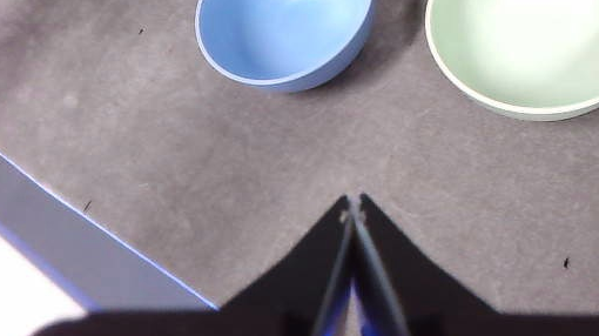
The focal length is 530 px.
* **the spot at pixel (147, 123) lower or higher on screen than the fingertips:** Higher.
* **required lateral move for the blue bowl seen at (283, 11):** Left.
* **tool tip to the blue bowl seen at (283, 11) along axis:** 31.9 centimetres.
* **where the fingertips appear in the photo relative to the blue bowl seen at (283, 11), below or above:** Below.
